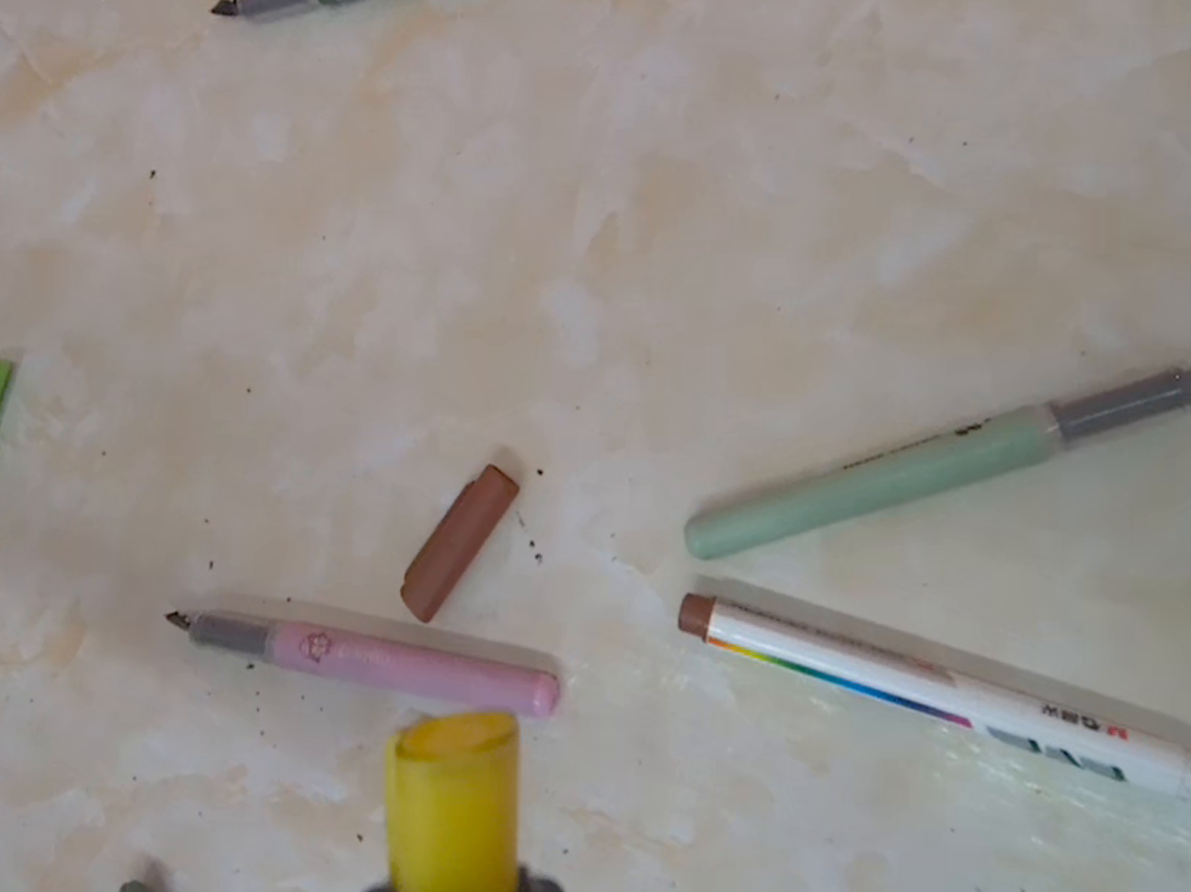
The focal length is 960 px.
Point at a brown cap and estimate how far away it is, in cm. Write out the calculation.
Position in the image: (484, 501)
Opposite edges: (409, 609), (503, 472)
Apparent size = sqrt((503 - 409)^2 + (609 - 472)^2) = 166 px
Real size: about 4.2 cm
Depth = focal length * real size / apparent size = 960 * 4.2 / 166 = 24.3 cm
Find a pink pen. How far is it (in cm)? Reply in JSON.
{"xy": [406, 667], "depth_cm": 25.3}
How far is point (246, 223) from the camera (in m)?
0.320
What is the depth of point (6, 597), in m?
0.324
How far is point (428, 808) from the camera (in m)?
0.083
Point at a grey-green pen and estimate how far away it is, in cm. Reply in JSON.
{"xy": [1029, 435], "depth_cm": 20.8}
